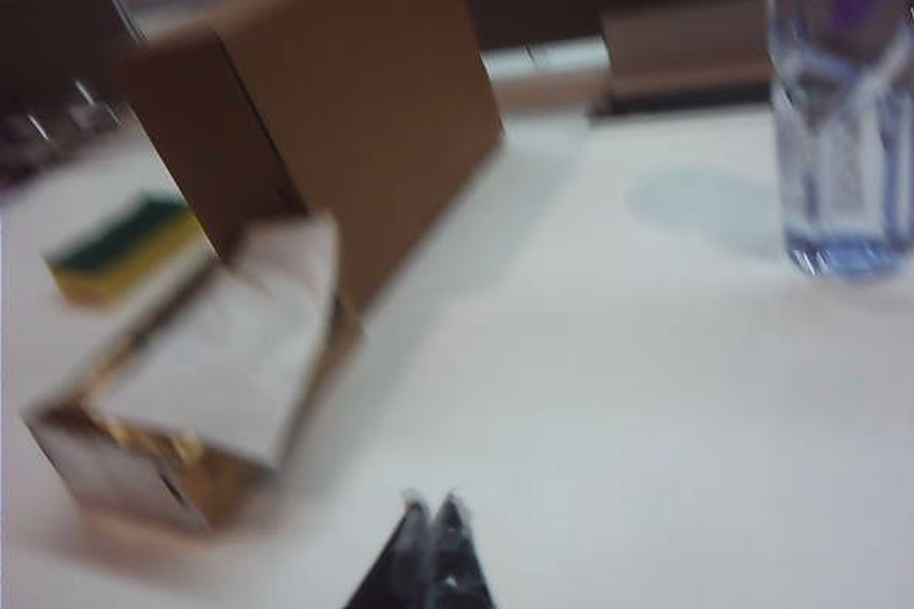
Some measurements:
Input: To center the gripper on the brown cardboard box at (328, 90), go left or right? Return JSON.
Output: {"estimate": "left"}
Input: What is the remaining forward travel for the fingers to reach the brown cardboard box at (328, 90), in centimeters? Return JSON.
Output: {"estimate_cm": 32.4}
